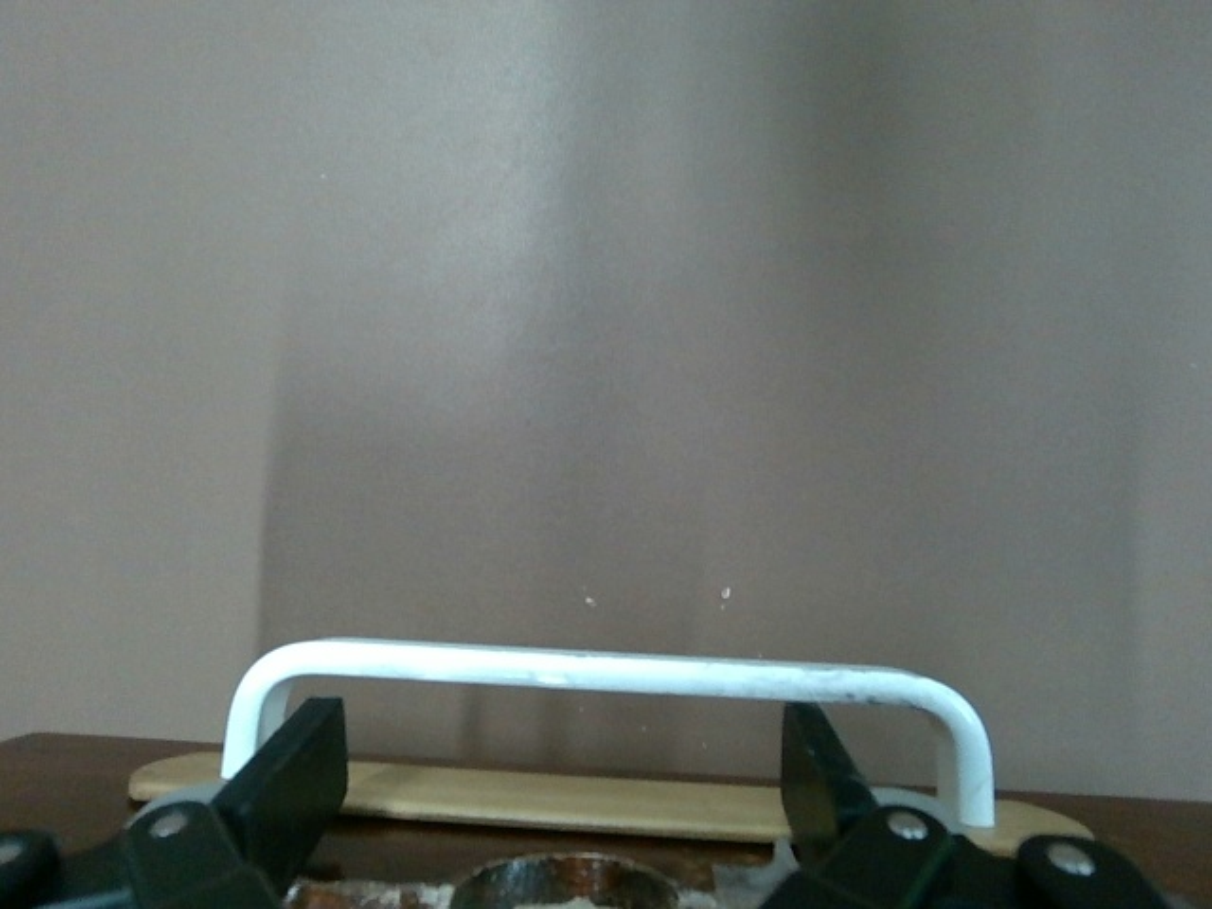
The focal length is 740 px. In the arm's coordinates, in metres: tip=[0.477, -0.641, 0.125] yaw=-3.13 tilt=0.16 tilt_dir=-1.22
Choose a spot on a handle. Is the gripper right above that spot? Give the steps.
Handle: pixel (606, 669)
Where the gripper would land: (605, 636)
Gap right in the image ≈ 0.010 m
Gap up in the image ≈ 0.018 m (measured in the arm's xy plane; from this camera angle, the point appears below the landing spot)
Image right, in the arm's axes = (cos(yaw), sin(yaw)) = (cos(-3.13), sin(-3.13)) = (-1.000, -0.012)
Image up, in the arm's axes = (-sin(yaw), cos(yaw)) = (0.012, -1.000)
Move = gap right × image right + gap up × image up = 0.010 × (-1.000, -0.012) + 0.018 × (0.012, -1.000) = (-0.010, -0.018) m
New position = tip + move = (0.477, -0.641) + (-0.010, -0.018) = (0.467, -0.659) m
Distance to move = √((-0.010)² + (-0.018)²) = 0.021 m
Lined up (within 0.02 m)? 0.021 ≥ 0.02, so no
